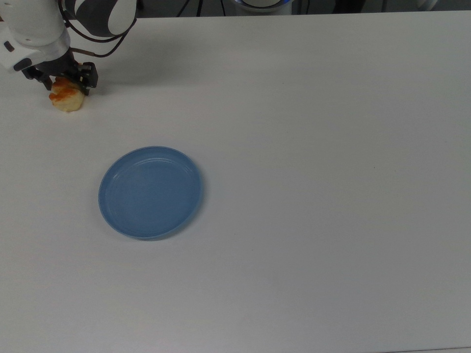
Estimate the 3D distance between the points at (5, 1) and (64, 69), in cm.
20.3
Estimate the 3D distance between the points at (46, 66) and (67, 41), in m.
0.07
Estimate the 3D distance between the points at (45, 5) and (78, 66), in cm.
20.2
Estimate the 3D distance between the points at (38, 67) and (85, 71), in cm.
8.6
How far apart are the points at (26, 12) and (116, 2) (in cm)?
13.3
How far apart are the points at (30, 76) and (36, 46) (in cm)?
18.6
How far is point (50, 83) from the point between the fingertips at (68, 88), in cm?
3.6
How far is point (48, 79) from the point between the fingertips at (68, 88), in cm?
4.1
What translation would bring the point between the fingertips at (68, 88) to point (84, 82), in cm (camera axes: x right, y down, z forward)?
5.4, -0.6, -3.8
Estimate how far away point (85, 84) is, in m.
0.93
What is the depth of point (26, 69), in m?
0.89
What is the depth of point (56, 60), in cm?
81.7
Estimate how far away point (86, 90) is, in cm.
95.9
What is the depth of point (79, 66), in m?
0.89
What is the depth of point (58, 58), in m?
0.82
